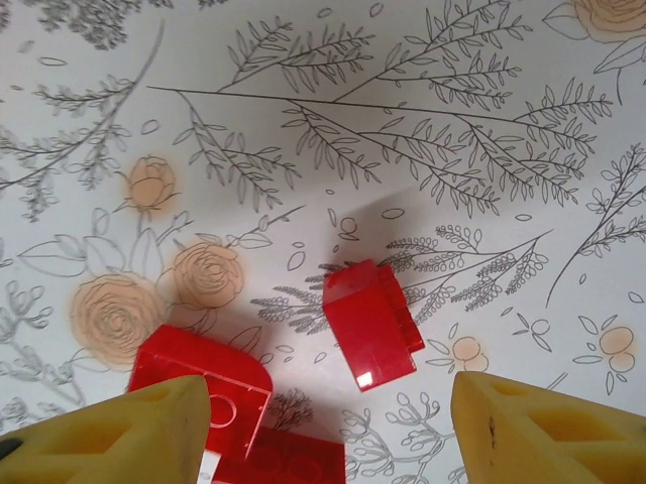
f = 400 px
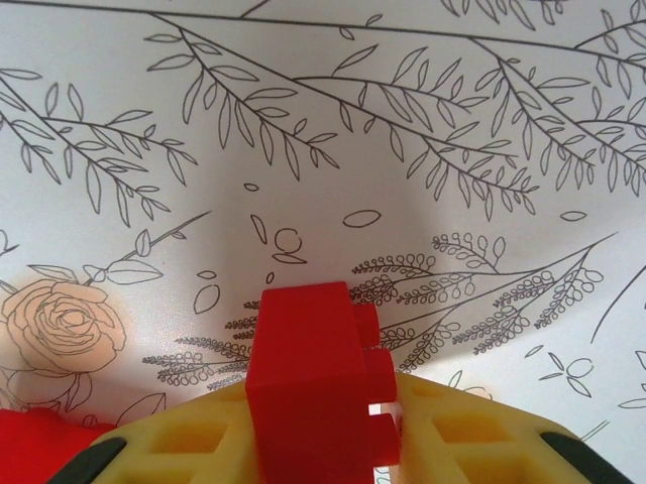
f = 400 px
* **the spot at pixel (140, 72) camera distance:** 7.2cm
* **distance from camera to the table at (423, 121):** 7.8cm
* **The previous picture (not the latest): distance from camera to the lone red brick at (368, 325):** 12.5cm
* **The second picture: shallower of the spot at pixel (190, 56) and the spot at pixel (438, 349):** the spot at pixel (190, 56)
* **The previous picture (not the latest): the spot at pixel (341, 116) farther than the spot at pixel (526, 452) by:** 7.5cm
